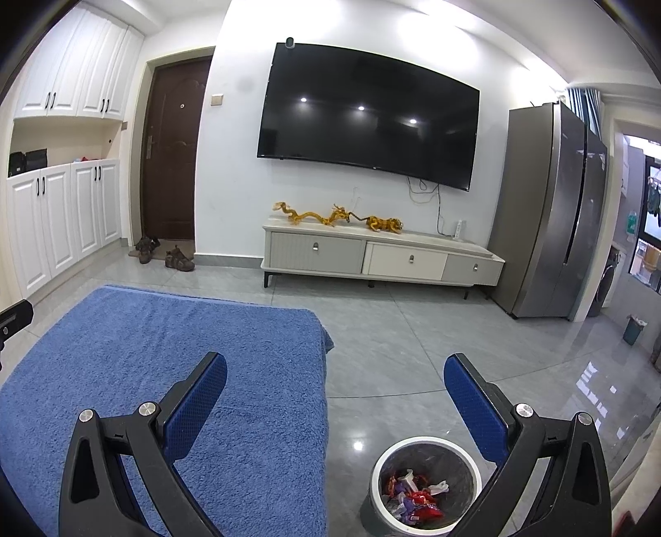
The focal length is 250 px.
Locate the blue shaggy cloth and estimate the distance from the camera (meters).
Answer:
(165, 372), 0.313 meters

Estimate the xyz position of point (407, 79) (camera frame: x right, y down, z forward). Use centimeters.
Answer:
(49.7, -140.6, 130.3)

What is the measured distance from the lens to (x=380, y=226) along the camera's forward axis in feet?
5.473

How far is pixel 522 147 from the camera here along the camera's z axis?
1411 mm

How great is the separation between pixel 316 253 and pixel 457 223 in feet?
3.795

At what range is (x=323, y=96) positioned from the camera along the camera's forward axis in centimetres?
133.1

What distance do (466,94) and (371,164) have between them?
1002 mm

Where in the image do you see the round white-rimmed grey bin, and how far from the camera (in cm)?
[426,444], 46.8 cm

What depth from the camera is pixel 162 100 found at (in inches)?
64.58

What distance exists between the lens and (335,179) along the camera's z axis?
164.5 centimetres

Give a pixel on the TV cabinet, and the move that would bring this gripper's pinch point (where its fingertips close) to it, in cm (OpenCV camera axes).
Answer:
(380,256), offset (28.7, -19.7, 147.7)

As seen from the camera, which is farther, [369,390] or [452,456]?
[369,390]

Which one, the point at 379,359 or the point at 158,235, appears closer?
the point at 379,359

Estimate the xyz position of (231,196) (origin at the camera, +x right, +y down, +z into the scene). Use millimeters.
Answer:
(-735, -606, 1625)

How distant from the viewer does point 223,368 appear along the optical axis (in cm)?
10.5

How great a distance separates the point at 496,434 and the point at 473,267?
192.0cm

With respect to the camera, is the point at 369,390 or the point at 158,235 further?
the point at 158,235

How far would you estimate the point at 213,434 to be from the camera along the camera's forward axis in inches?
9.66

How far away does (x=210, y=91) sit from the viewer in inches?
50.05

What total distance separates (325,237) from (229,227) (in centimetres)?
75.9
